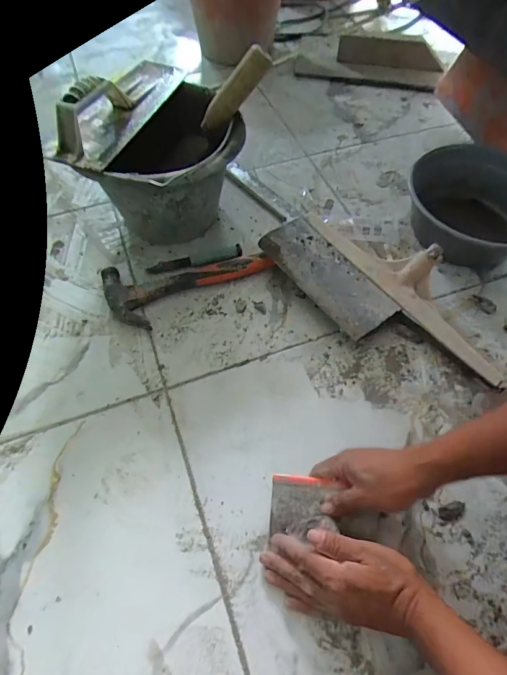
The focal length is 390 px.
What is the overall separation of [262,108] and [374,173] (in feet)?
1.068

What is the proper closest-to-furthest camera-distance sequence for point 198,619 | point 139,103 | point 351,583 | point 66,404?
point 351,583 → point 198,619 → point 66,404 → point 139,103

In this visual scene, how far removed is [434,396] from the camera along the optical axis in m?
0.531

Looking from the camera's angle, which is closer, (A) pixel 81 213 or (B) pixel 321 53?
(A) pixel 81 213

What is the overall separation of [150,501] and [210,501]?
71mm

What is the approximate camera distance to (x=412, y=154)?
2.786 ft

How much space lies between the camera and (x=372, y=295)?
0.576m

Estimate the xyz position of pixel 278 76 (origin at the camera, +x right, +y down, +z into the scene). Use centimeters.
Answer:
(6.8, -70.6, 104.4)

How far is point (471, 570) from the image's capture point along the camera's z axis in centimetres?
42.7

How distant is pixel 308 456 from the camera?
1.627 ft

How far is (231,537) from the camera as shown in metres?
0.441

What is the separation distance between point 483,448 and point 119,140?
0.587 metres

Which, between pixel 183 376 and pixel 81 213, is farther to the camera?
pixel 81 213

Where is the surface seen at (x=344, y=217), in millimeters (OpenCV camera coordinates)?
(160, -212, 681)

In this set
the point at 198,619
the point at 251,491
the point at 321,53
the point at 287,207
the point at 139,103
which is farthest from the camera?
the point at 321,53

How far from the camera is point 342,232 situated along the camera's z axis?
2.154ft

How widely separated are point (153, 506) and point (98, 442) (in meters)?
0.113

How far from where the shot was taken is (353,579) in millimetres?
355

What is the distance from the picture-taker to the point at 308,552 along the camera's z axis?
39.0cm

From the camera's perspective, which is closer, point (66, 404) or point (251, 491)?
point (251, 491)

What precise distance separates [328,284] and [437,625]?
0.412 metres

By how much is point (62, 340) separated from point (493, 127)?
787mm

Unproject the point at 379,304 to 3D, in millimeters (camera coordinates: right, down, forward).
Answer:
(185, -48, 569)
